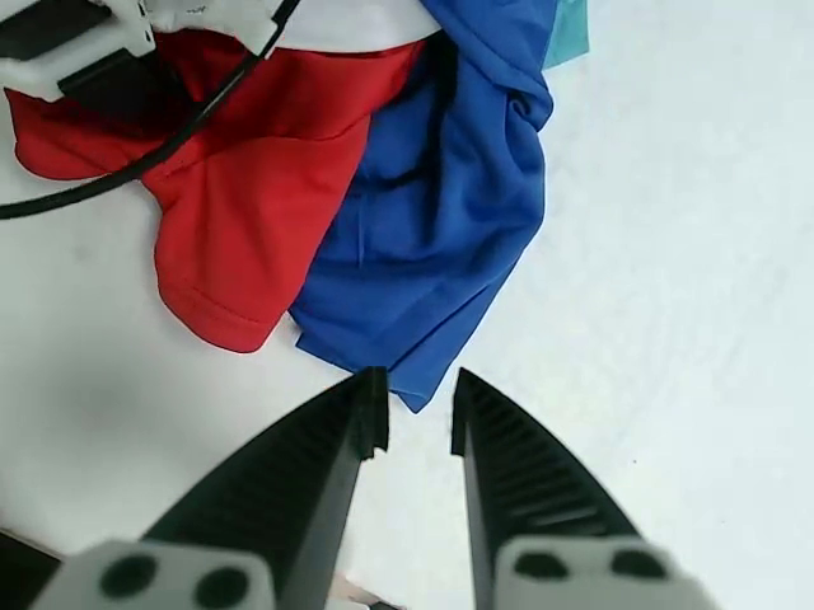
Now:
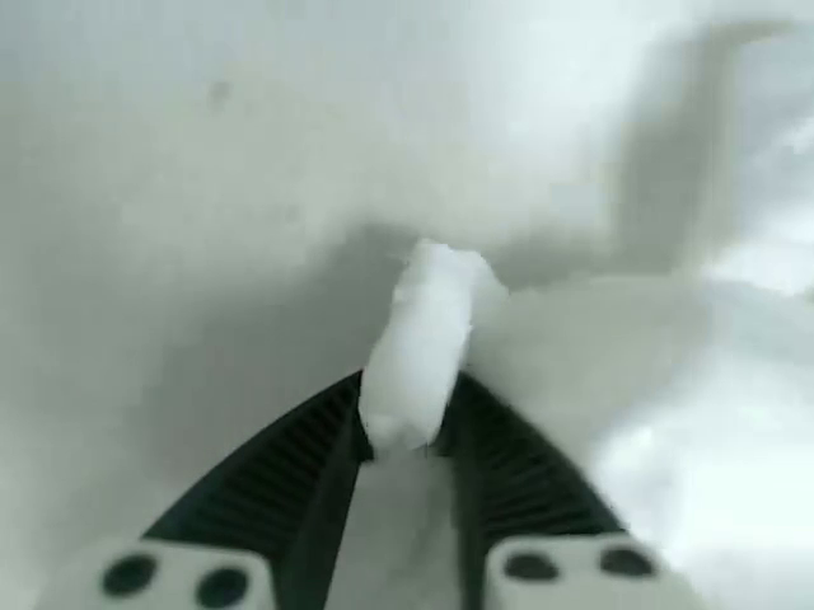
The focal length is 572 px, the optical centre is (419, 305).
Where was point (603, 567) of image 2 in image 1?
on the gripper
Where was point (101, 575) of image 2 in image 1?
on the gripper
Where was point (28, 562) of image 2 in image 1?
[121, 258]
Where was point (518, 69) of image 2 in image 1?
out of view
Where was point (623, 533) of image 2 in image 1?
on the gripper
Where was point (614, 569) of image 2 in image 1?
on the gripper
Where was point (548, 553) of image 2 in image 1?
on the gripper
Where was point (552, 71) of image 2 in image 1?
out of view
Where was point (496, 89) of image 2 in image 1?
out of view
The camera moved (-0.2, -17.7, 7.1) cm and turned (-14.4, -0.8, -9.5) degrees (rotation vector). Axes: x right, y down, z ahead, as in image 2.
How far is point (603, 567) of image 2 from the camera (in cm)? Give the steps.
In image 1: it moves with the camera, so can't triangulate
Depth by eye: about 7.7 cm
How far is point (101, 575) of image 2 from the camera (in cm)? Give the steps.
In image 1: it moves with the camera, so can't triangulate
Depth by eye: about 7.2 cm
